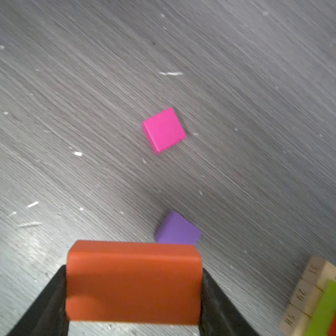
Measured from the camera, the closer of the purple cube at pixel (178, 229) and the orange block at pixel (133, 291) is the orange block.
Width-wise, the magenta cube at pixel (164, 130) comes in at 32 mm.
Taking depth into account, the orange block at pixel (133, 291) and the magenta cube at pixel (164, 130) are 118 mm apart.
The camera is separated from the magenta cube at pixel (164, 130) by 164 mm.
